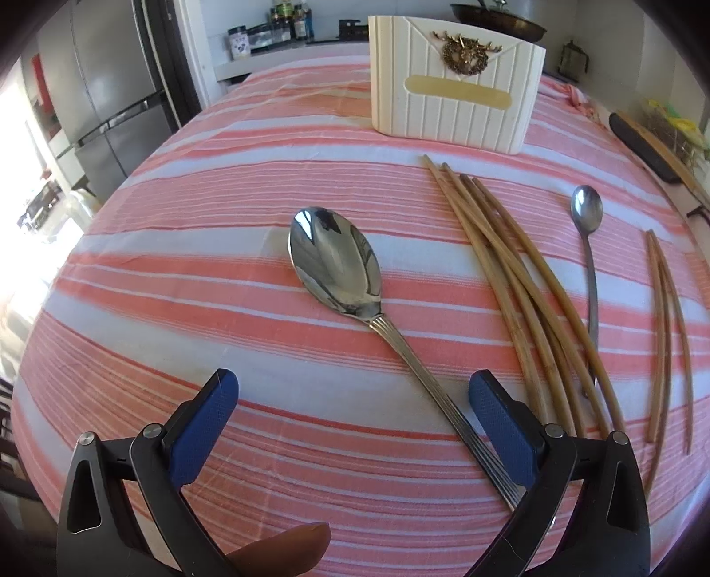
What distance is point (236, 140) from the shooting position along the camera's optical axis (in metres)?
0.250

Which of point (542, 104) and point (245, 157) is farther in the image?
point (542, 104)

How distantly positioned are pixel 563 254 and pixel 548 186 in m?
0.087

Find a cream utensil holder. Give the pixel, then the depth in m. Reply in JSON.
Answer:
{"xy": [452, 80], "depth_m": 0.167}

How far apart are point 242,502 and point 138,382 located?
0.087m

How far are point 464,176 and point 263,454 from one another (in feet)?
0.720

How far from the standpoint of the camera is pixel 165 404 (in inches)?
4.17

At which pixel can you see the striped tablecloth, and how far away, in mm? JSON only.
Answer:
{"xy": [177, 231], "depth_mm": 175}

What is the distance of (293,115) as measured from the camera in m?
0.272

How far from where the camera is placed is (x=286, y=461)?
0.094 meters

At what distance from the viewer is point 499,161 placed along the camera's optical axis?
20.4 cm

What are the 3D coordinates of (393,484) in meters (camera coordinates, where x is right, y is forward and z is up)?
(0.016, 0.087, -0.074)

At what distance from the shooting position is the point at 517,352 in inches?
4.43

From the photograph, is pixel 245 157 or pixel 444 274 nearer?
pixel 444 274

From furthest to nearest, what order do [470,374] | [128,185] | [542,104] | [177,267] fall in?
[542,104] > [128,185] > [177,267] > [470,374]

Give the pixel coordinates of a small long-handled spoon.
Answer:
(588, 231)

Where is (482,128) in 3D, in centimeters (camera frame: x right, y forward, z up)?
(11.9, 19.8, 15.2)

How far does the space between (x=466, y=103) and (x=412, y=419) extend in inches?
9.61

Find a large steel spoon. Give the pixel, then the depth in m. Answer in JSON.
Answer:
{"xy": [346, 275], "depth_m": 0.126}

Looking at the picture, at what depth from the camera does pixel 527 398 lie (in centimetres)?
10.1

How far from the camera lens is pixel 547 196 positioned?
0.580 feet
